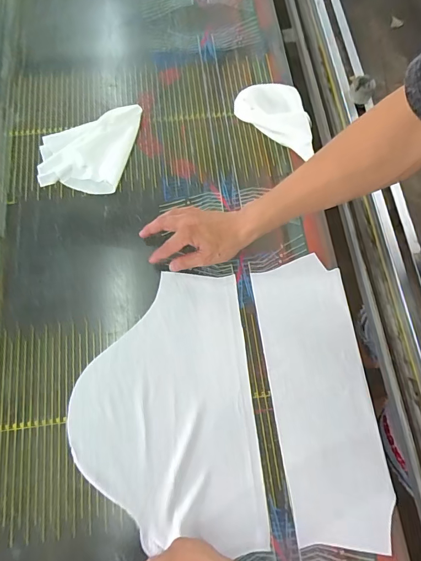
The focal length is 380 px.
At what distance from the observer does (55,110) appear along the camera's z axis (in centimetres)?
68.8

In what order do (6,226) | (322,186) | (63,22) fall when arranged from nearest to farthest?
(322,186), (6,226), (63,22)

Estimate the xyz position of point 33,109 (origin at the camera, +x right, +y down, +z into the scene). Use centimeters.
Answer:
(-32.3, -31.3, 69.3)

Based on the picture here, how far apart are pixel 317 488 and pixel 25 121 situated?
75.7cm

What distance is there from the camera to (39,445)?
523 millimetres

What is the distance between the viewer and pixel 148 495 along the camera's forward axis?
0.496 metres

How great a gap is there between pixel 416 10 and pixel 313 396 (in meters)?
2.105

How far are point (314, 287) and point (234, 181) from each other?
8.97 inches

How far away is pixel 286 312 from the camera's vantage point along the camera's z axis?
58.2 cm

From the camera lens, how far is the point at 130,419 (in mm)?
528

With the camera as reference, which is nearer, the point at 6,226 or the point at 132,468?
the point at 132,468

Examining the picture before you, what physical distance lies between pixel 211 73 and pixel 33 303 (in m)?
0.537

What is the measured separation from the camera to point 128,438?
52.0 cm

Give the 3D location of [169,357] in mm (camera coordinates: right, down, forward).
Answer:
(-59, 114, 556)

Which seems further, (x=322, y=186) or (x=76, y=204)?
(x=76, y=204)

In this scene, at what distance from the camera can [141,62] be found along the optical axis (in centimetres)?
73.9

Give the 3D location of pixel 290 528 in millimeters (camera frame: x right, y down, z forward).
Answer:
(103, 319, 487)

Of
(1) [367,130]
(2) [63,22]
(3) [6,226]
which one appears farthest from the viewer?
(2) [63,22]

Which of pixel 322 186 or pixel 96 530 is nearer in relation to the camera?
pixel 322 186

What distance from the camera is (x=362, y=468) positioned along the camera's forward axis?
507mm

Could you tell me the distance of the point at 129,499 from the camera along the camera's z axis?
0.498m

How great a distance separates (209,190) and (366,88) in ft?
1.066

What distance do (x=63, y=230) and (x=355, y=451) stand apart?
1.815 feet
